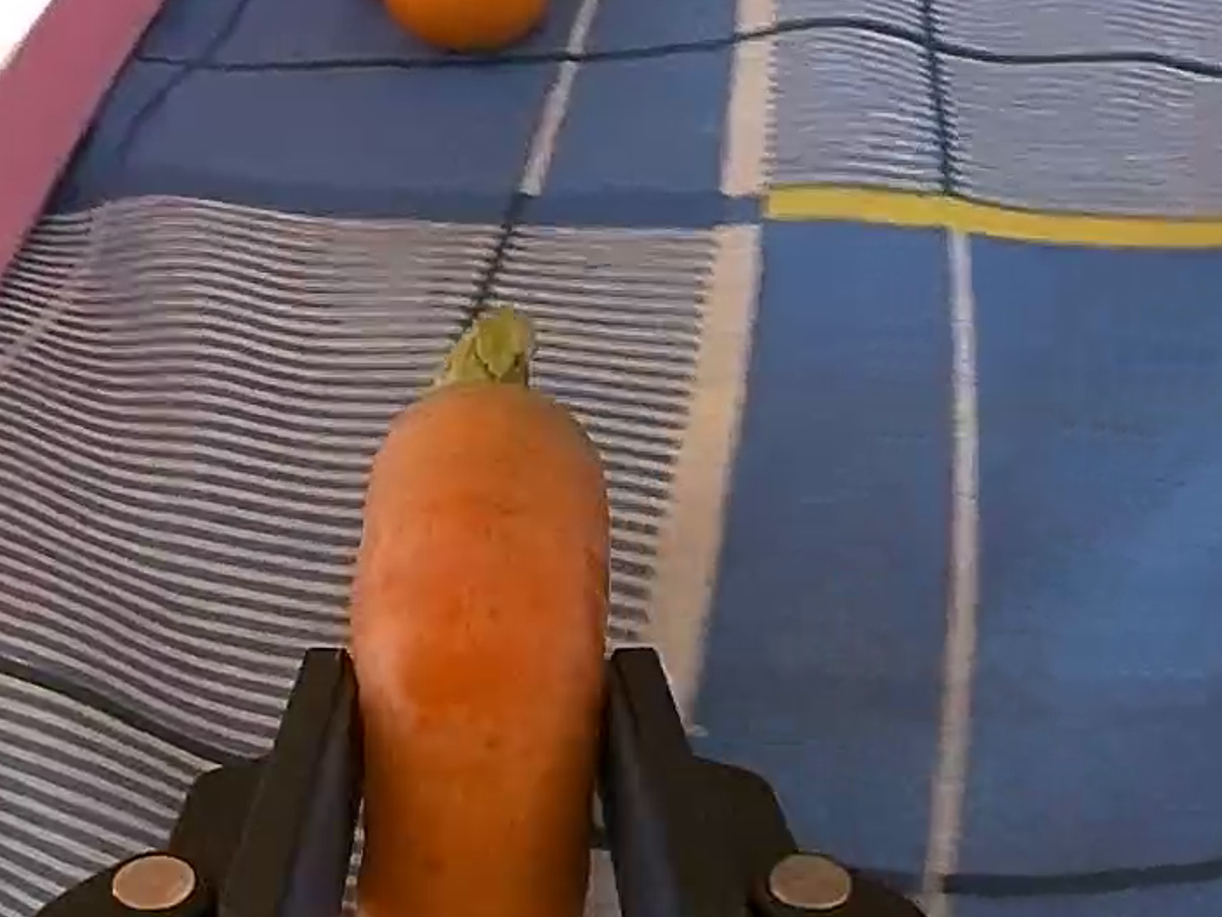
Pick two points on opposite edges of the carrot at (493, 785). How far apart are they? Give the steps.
Physical size ≈ 2.3 cm
Endpoints: (365, 775), (590, 793)
Size in the image = sqrt((590 - 365)^2 + (793 - 775)^2) = 226 px
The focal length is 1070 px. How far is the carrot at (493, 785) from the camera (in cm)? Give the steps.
Depth = focal length * physical size / size in the image = 1070 * 2.3 / 226 = 10.9 cm
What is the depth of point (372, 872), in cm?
10.1
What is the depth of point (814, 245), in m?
0.172
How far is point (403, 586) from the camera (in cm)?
11.1
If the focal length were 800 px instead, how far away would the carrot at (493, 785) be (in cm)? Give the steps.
Depth = focal length * physical size / size in the image = 800 * 2.3 / 226 = 8.1 cm
